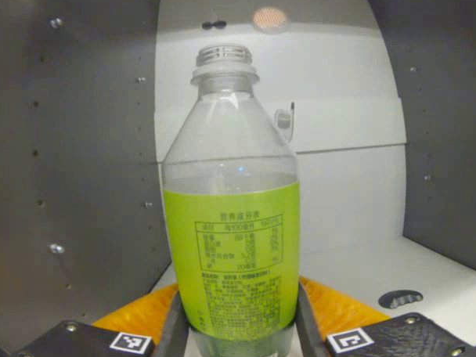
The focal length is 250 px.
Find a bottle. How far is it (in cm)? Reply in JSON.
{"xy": [229, 164], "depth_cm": 9.1}
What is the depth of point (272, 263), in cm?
9.0
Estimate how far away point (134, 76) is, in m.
0.268
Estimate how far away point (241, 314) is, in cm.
8.6
